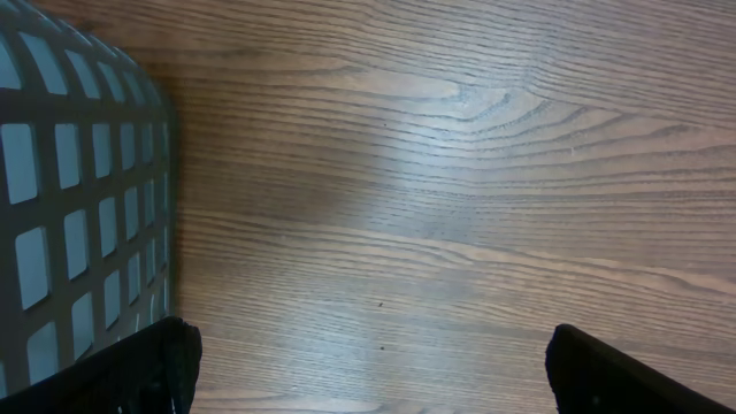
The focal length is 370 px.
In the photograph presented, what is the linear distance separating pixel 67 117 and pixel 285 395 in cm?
28.4

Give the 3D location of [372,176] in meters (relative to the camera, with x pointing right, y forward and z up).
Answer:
(0.002, 0.289, 0.024)

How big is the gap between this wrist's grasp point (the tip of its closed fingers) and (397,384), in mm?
273

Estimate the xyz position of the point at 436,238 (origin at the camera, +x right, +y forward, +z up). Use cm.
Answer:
(5.4, 30.3, -2.5)

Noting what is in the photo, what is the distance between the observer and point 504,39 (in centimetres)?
26.8

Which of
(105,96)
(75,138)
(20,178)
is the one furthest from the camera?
(105,96)

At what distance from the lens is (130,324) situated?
0.206 meters

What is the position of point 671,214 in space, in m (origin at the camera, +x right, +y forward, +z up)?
(0.250, 0.306, -0.005)

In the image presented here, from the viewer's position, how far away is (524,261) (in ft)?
1.022

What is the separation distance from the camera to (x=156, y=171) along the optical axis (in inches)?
9.34

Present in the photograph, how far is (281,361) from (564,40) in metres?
0.342

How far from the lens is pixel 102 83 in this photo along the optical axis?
0.167 meters

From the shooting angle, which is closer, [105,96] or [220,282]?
[105,96]

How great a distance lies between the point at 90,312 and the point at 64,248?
1.48 inches

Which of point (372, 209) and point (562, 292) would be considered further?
point (562, 292)

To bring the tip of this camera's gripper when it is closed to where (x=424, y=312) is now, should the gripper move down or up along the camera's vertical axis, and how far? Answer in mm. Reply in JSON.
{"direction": "down", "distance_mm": 55}

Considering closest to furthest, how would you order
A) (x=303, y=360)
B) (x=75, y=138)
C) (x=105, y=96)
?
(x=75, y=138) < (x=105, y=96) < (x=303, y=360)

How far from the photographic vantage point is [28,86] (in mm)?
117

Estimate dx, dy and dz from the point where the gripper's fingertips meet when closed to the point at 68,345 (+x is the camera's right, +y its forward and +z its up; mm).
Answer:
(-117, 49, -20)

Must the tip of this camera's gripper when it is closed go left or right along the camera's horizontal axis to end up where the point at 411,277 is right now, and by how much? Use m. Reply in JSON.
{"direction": "right", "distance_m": 0.035}

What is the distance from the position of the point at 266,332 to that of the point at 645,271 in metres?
0.330

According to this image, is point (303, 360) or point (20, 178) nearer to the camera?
point (20, 178)

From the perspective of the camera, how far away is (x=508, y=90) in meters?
0.277

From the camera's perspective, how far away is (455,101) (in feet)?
0.910

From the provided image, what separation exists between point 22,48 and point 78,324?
4.12 inches

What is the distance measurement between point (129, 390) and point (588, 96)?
0.321 m

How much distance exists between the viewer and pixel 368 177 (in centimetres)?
28.9
